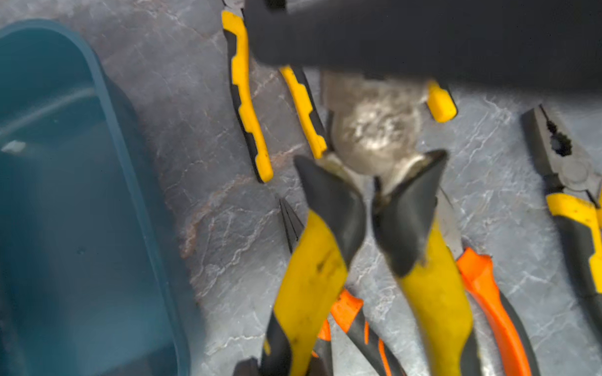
Prompt: Give me the depth of the surface at (46,321).
Response: 8.7in

Prompt: Estimate the true distance between the surface at (108,24) and the surface at (388,169).
Response: 11.1in

Prompt: How far are the surface at (46,321) and the surface at (576,336) from each other?
Response: 13.8in

Prompt: Length of the straight line joining the surface at (247,259) and the surface at (147,140)?
Response: 4.4in

Prompt: i need the depth for the surface at (576,336)
Response: 8.7in

Prompt: Find the distance between the surface at (247,259) and the camera.
Response: 9.0in

Prompt: I'd like to know how much farther the surface at (108,24) is than the surface at (388,169) from where the camera is.
Response: 7.3in

Prompt: In this picture, how far from the camera is the surface at (147,140)?
Response: 9.5in

